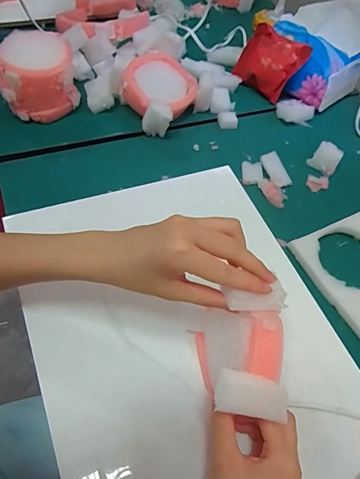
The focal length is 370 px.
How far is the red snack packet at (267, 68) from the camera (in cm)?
57.2
